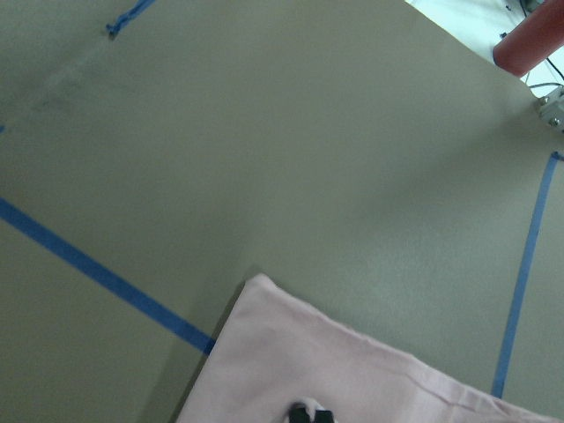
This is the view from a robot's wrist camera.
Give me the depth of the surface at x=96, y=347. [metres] 0.240
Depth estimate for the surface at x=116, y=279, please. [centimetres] 25.6
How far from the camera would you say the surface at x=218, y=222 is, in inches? 11.4
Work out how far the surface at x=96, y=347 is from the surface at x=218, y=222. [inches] 4.3
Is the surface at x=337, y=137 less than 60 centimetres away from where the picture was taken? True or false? True
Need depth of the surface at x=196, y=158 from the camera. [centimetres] 30.2
